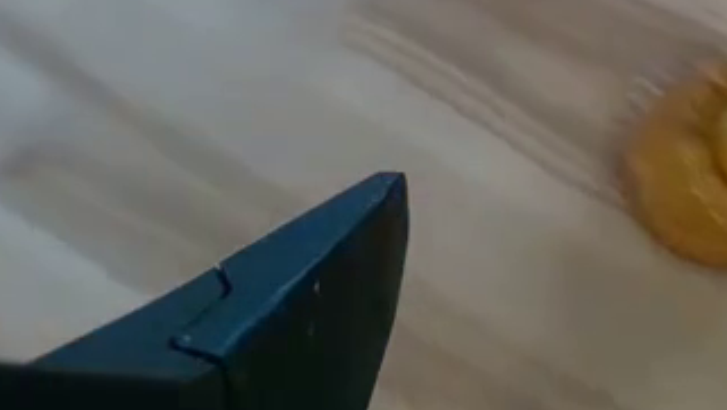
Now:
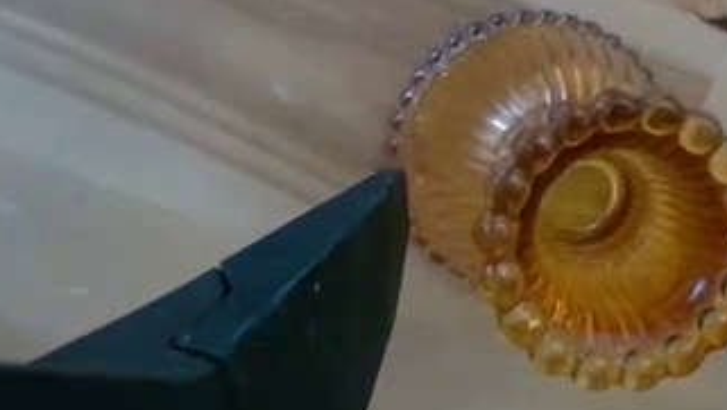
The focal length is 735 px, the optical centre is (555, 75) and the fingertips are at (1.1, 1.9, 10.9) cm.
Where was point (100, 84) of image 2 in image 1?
[432, 80]
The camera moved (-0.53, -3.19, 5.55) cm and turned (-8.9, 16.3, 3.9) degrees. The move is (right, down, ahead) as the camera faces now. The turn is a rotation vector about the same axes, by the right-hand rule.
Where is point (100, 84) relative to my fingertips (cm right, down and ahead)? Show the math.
In image 1: (432, 80)
Lens distortion: small
With the camera's turn undone = (432, 80) rotated by (8.9, -16.3, -3.9) degrees = (193, -24)
Shift in y = -24 - 84 = -108 px
Pixels from centre = -24 - 75 = -99 px
Depth = (focal length * move down - pixels from centre * move ahead) / shift = (735 * (-3.19) - (-99) * 5.55) / (-108) = (-2344.65 - (-549.45)) / (-108) = -1795.2 / (-108) = 16.6 cm
Right of the camera = (x - centre x) * depth / focal length = (100 - 555) * 16.6 / 735 = -10.3 cm
Down from the camera = (y - centre y) * depth / focal length = (84 - 75) * 16.6 / 735 = 0.2 cm
Offset = (right, down, depth) - fingertips = (-10.3, 0.2, 16.6) - (1.1, 1.9, 10.9) = (-11.4, -1.7, 5.7) cm
Between the fingers? no
